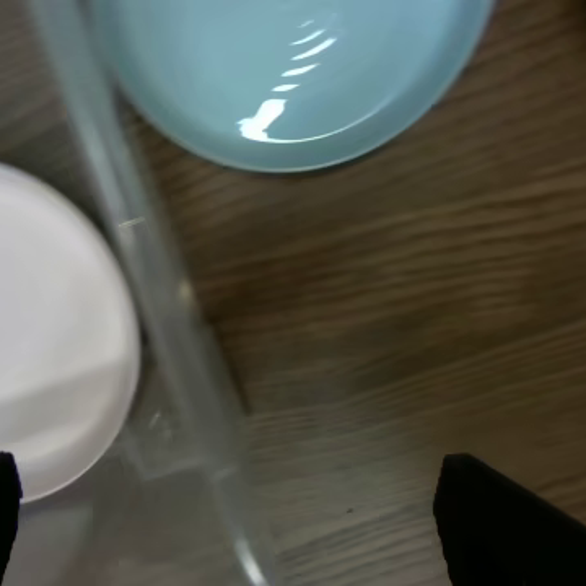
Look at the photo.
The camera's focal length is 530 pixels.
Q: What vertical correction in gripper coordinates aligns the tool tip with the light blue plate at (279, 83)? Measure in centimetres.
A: 5.6 centimetres up
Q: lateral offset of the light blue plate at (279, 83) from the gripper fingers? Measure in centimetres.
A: 2.9 centimetres to the right
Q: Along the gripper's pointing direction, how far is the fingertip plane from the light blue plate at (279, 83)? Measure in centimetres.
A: 21.5 centimetres
